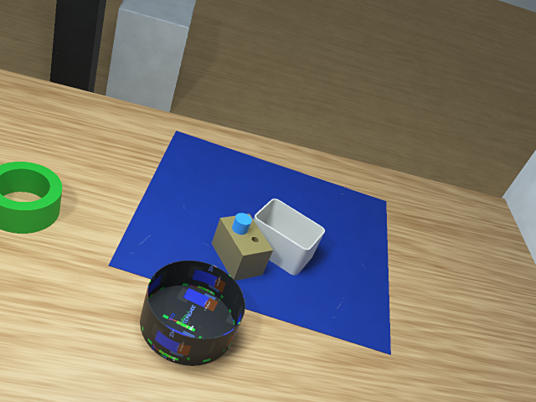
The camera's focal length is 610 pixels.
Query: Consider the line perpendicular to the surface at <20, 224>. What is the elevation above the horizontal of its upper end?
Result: 0°.
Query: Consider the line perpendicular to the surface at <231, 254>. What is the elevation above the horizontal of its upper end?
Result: 0°.
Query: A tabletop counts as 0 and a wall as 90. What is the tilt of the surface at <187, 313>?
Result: 0°.
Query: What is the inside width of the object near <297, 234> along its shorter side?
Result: 7.0 cm.
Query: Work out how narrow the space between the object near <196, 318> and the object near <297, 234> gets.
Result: 13.6 cm.
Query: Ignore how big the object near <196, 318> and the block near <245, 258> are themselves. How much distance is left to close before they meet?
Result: 5.1 cm.
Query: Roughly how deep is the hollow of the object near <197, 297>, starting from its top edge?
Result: 5.4 cm.
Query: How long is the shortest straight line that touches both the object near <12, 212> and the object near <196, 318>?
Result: 19.9 cm.
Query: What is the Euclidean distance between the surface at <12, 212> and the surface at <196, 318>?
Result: 30.7 cm.
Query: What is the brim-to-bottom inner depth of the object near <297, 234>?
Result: 5.9 cm.
